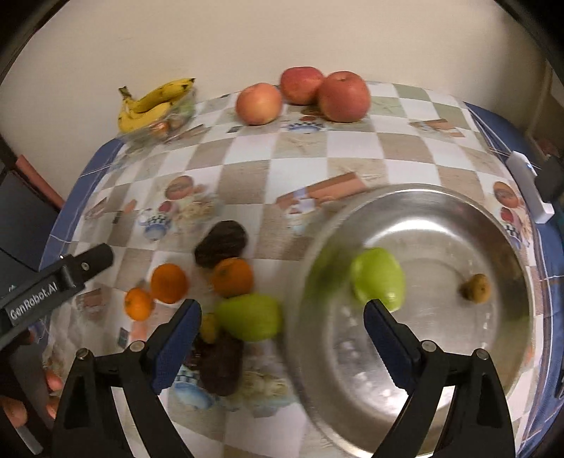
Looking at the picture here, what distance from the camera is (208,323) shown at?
0.545ft

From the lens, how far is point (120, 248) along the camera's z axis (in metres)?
0.255

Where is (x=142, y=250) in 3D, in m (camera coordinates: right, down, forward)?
(-0.182, 0.011, 0.242)

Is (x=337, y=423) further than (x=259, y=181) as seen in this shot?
No

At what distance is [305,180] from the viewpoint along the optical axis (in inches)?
8.91

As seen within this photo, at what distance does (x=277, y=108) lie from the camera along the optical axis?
278mm

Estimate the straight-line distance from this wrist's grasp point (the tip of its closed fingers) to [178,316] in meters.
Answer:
0.064

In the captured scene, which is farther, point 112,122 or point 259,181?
point 112,122

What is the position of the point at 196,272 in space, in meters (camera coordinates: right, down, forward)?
(-0.087, 0.032, 0.210)

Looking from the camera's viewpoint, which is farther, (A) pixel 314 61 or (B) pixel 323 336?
(A) pixel 314 61

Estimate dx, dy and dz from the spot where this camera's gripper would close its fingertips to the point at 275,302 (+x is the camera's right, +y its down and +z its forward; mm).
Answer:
(-5, 8, 27)

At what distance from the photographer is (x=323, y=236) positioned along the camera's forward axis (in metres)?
0.163

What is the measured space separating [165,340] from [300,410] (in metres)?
0.131

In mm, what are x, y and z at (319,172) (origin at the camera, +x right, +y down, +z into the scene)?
(42, -77, 226)

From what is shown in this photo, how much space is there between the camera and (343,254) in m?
0.176

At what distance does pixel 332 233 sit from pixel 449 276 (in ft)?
0.401

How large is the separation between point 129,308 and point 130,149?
42.8 centimetres

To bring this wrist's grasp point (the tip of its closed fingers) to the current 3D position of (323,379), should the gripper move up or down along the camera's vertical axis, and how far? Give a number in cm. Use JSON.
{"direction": "down", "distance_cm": 6.5}

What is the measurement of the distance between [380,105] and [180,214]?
13.80 inches

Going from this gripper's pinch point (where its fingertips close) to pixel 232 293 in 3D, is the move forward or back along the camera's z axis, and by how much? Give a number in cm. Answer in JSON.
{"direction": "forward", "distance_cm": 3.8}

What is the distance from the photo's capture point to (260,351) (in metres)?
0.165

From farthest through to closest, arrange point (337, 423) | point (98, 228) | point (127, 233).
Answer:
point (98, 228) → point (127, 233) → point (337, 423)

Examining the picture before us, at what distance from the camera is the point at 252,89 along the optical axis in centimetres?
26.0

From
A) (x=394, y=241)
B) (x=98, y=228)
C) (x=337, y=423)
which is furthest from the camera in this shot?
(x=98, y=228)

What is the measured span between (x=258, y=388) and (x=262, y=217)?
16.3 centimetres

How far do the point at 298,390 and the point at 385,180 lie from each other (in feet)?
0.684

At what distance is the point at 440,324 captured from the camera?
139 millimetres
